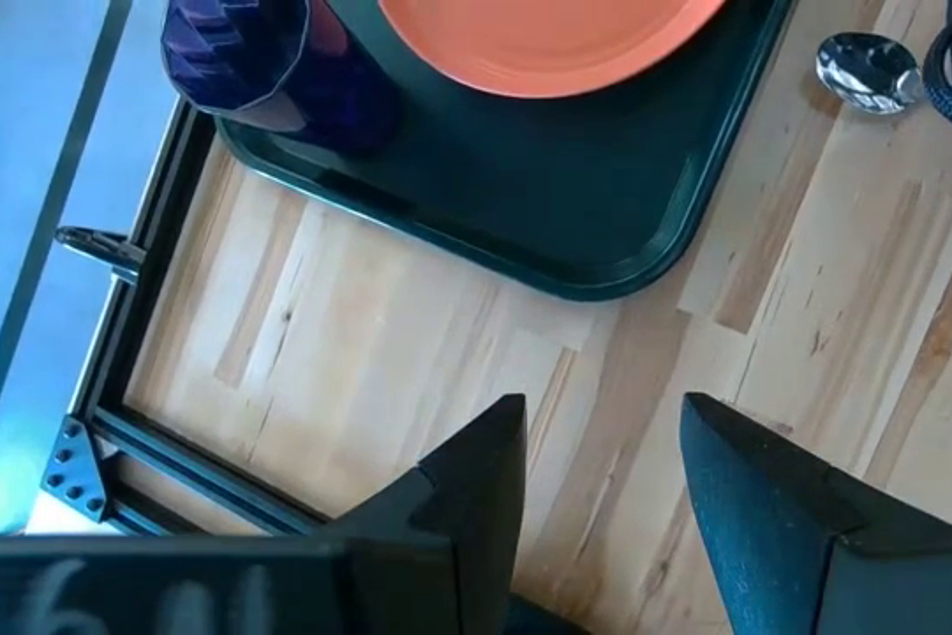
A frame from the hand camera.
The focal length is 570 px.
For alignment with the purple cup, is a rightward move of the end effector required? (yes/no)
No.
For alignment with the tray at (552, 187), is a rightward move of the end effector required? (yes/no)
No.
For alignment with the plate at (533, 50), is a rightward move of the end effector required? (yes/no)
No.
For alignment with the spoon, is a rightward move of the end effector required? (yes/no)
Yes.
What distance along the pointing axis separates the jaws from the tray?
Around 0.274 m.
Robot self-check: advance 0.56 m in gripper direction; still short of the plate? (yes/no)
No.
